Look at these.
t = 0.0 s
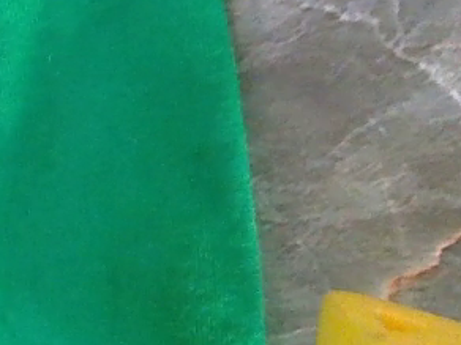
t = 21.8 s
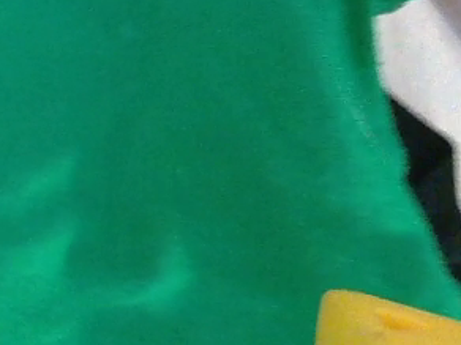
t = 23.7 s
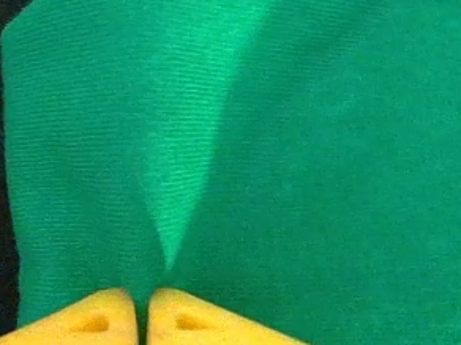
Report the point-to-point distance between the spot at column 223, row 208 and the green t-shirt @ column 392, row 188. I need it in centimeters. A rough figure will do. Best guess: 3 centimetres.
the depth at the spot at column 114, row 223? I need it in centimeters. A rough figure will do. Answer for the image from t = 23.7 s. I'd say 9 centimetres.
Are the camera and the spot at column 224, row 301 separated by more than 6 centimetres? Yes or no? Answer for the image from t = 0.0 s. Yes
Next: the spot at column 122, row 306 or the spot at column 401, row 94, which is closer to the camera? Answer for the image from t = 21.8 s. The spot at column 122, row 306 is closer to the camera.
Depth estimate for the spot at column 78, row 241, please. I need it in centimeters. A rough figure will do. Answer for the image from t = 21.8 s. I'd say 16 centimetres.
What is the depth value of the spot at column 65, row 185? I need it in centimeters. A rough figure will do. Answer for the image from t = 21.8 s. 16 centimetres.
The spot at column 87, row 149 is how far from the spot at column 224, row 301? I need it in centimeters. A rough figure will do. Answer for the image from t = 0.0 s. Somewhere around 4 centimetres.
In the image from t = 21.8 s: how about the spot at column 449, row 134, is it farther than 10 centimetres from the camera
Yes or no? Yes
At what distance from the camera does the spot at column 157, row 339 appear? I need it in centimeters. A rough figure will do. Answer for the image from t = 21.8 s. The spot at column 157, row 339 sits about 16 centimetres away.
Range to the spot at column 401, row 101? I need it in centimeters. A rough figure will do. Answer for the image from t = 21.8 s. Looks like 22 centimetres.
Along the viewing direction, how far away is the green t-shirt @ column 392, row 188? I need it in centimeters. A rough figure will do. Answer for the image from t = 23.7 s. Depth: 11 centimetres.
